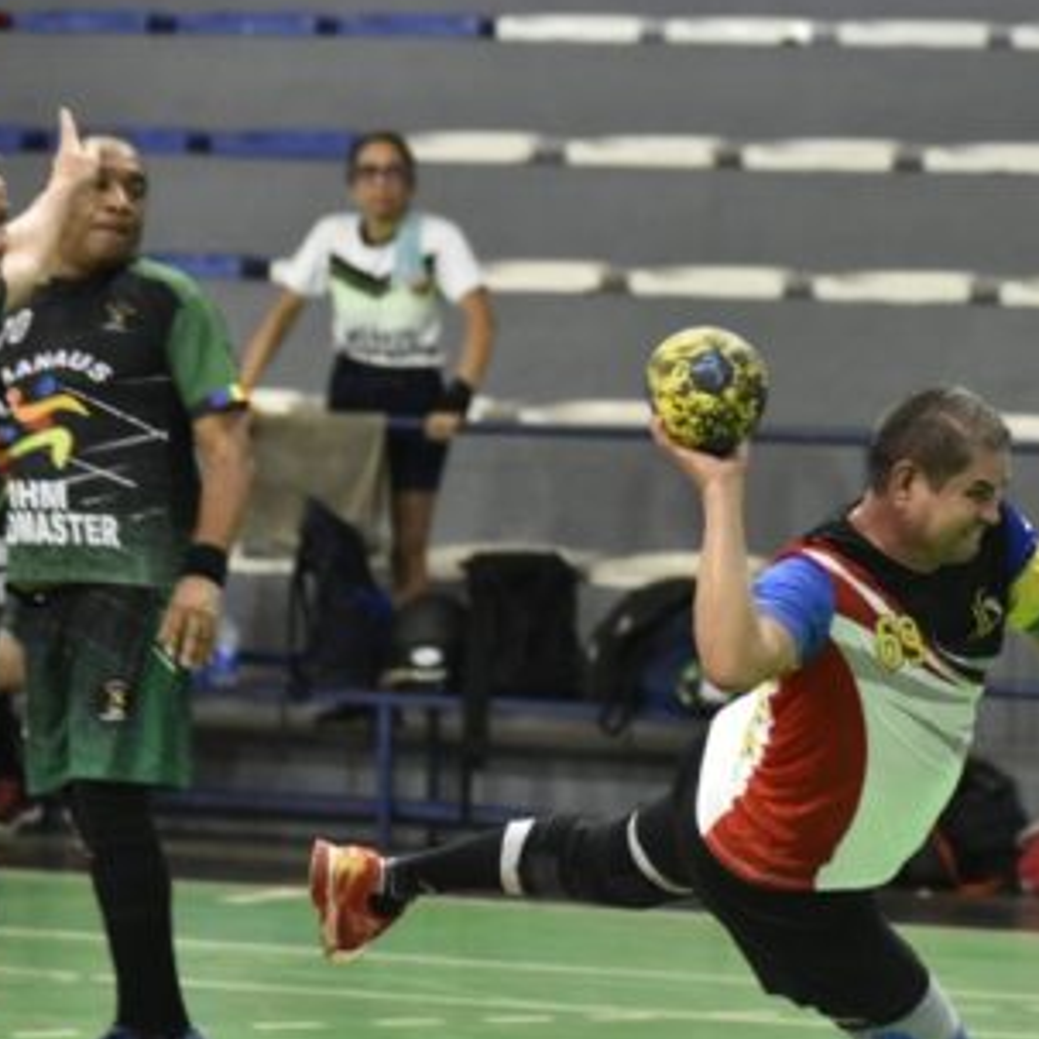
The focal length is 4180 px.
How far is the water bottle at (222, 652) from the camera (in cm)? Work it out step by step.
Edges: (232, 620), (202, 685)
Actual span ≈ 28.9 cm
Span in pixels = sqrt((232 - 202)^2 + (685 - 620)^2) = 72 px
Distance from the camera = focal length * actual span / span in pixels = 4180 * 28.9 / 72 = 1677.8 cm
